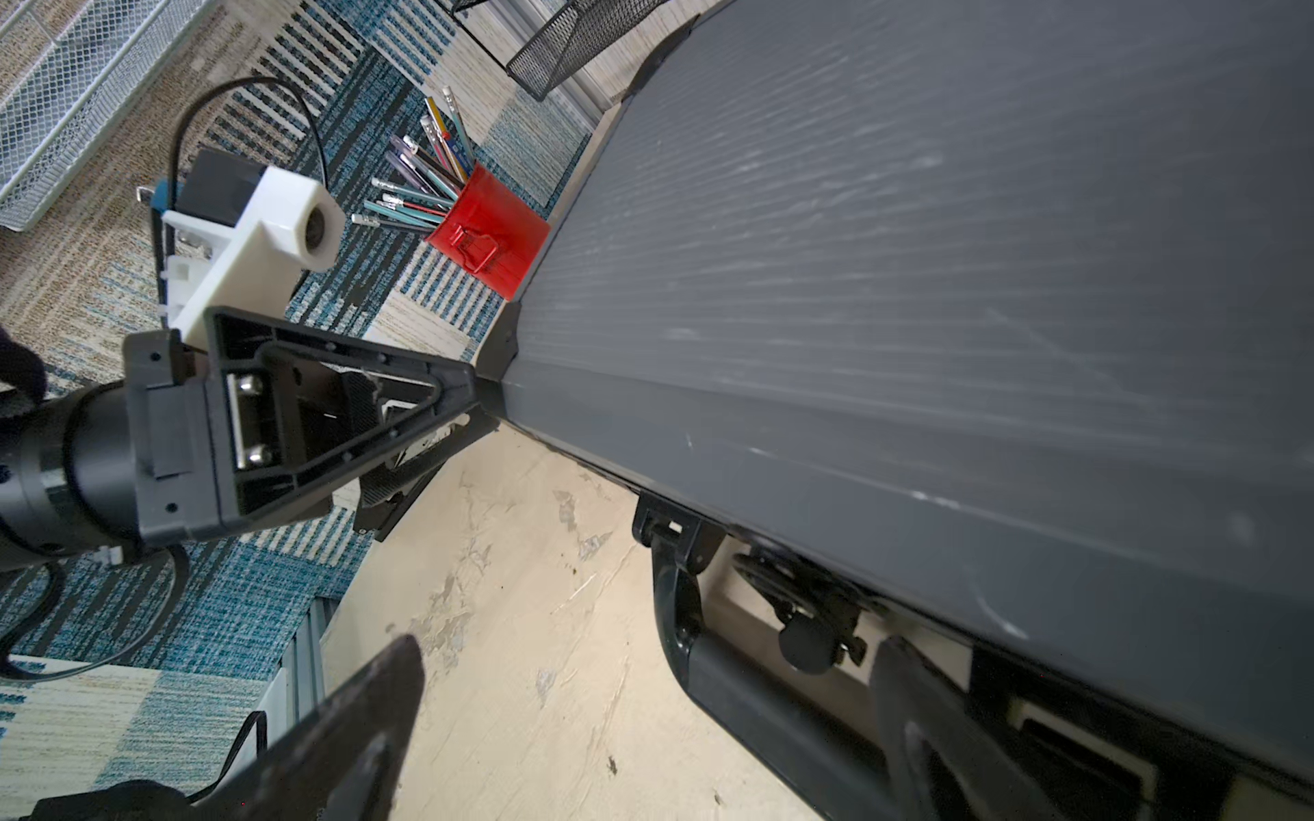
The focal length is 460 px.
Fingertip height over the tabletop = 10 cm
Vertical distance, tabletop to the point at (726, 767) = 0 cm
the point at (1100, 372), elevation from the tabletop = 10 cm
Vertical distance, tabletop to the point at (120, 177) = 33 cm
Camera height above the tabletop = 18 cm
